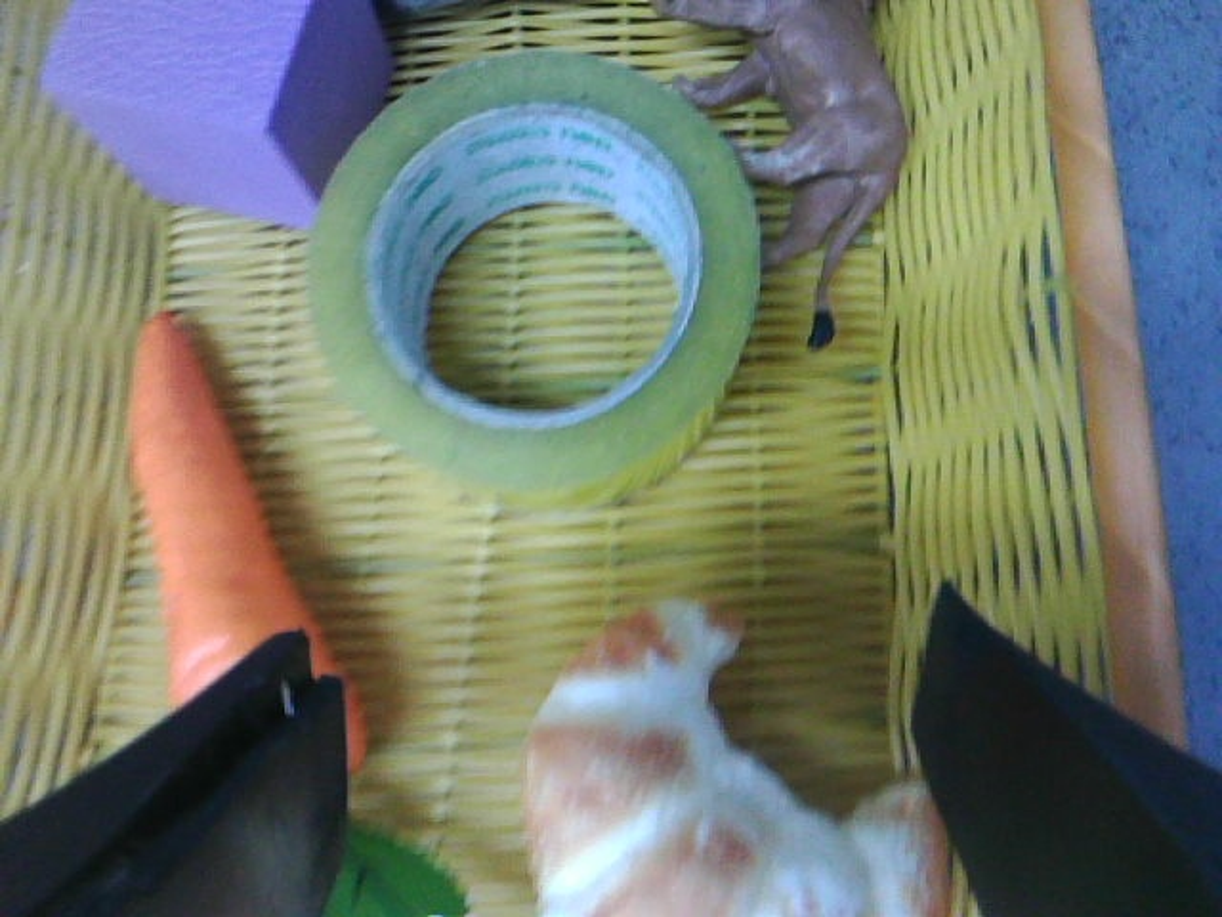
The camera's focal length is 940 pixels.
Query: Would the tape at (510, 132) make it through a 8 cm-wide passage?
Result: nope
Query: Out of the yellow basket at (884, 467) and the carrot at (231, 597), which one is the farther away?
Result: yellow basket
